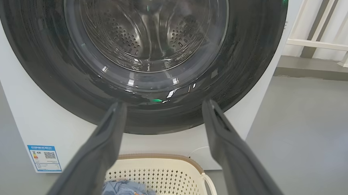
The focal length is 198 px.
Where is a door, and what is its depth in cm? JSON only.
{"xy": [34, 33], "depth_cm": 31.2}
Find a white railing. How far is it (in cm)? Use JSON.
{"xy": [334, 44], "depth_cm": 119.3}
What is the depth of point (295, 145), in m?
0.715
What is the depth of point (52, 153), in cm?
47.5
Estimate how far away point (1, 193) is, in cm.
46.6
